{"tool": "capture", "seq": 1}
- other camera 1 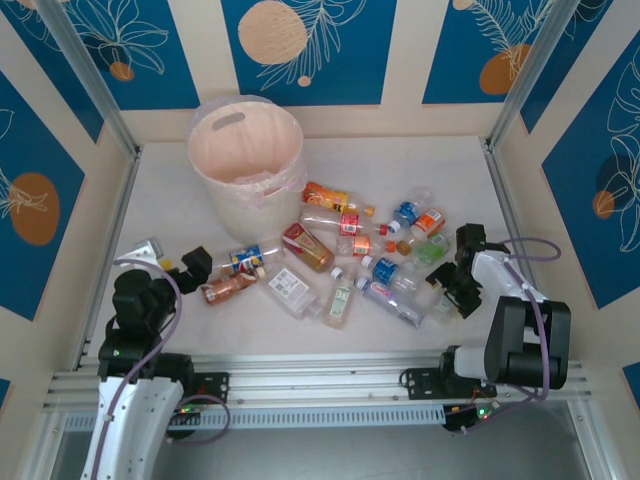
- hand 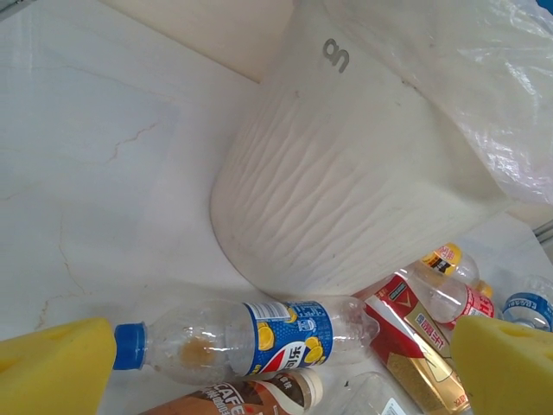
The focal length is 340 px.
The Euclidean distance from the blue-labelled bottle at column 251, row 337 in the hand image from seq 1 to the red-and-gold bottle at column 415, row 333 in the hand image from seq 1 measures 7.1 in.
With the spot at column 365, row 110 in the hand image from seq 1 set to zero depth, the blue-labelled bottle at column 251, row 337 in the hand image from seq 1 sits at 1.8 in.
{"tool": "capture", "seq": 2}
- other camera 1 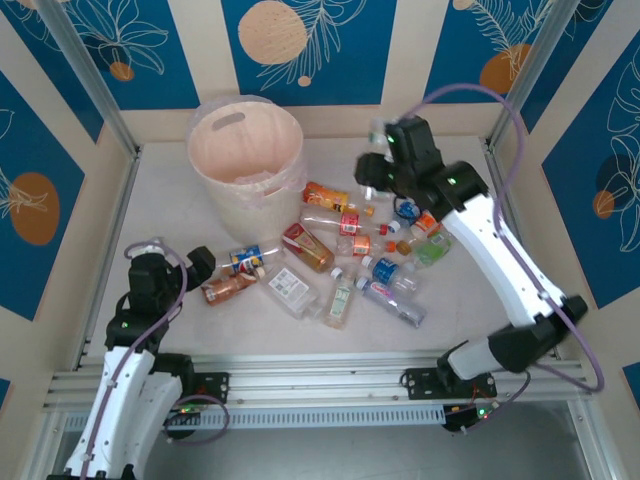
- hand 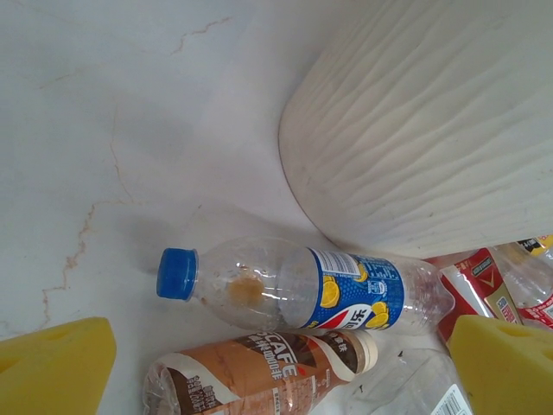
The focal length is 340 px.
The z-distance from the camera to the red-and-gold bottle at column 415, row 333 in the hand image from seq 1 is 13.3 in.
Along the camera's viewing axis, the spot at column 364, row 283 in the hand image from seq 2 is 9.4 in out.
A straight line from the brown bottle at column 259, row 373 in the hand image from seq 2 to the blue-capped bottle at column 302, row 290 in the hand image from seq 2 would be 2.2 in long.
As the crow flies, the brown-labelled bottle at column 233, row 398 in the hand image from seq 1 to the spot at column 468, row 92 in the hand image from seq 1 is 9.3 in.
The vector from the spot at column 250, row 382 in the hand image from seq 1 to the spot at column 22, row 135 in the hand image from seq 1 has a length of 12.3 in.
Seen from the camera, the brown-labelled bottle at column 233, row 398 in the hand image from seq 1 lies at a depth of 9.1 in.
